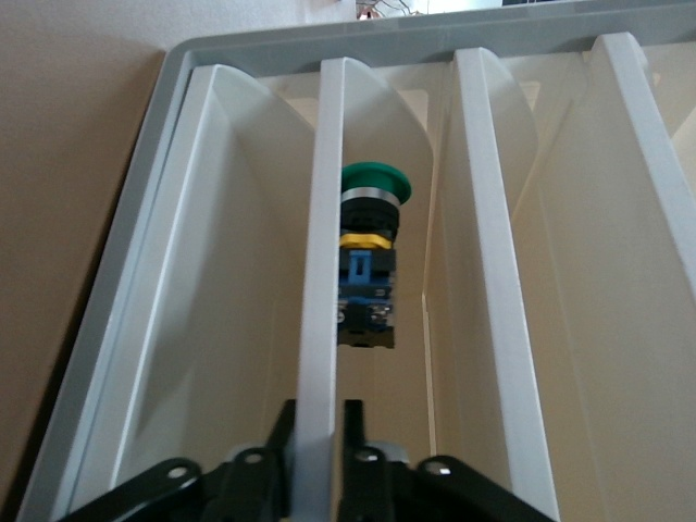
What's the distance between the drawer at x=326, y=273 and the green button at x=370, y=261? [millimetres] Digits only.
21
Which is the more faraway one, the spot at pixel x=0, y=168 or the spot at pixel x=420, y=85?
spot at pixel x=420, y=85
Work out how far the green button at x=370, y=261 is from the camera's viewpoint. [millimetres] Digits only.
169
